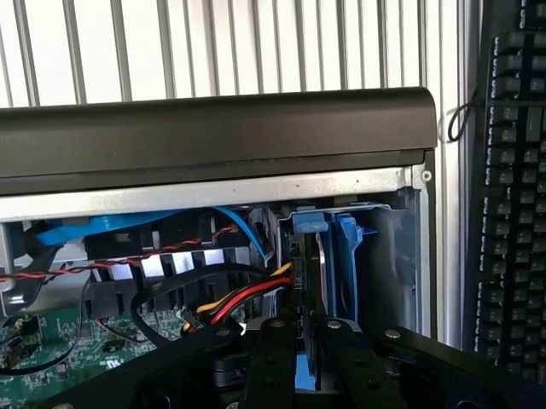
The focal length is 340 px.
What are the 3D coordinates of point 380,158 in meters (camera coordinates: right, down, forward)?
(0.050, -0.023, 0.155)

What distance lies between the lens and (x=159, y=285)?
0.706 feet

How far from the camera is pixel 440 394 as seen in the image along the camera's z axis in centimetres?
8.5

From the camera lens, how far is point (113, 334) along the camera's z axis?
30.5cm

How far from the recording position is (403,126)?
15.3 cm

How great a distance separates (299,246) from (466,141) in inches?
10.29

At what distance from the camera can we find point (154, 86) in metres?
0.307

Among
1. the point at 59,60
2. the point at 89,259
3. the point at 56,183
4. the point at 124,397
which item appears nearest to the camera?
the point at 124,397

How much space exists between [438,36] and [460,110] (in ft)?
0.249

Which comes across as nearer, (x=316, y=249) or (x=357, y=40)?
(x=316, y=249)

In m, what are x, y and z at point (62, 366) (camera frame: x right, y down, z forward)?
(-0.192, 0.146, 0.304)

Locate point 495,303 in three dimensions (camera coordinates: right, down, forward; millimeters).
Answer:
(220, 95, 329)

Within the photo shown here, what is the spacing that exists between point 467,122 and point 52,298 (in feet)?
1.431

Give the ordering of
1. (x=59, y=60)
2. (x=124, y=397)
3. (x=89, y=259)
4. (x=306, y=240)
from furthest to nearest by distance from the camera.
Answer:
(x=59, y=60) > (x=89, y=259) > (x=306, y=240) > (x=124, y=397)

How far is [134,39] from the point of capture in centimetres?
30.0

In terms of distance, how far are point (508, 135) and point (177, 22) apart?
1.046 feet

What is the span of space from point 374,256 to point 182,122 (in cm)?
14.7

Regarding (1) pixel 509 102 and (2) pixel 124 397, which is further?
(1) pixel 509 102

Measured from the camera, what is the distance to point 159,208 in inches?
5.86

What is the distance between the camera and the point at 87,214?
5.77 inches

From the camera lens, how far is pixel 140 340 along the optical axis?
1.009 feet

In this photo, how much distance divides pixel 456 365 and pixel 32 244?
0.190 meters

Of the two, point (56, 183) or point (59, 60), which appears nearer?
point (56, 183)
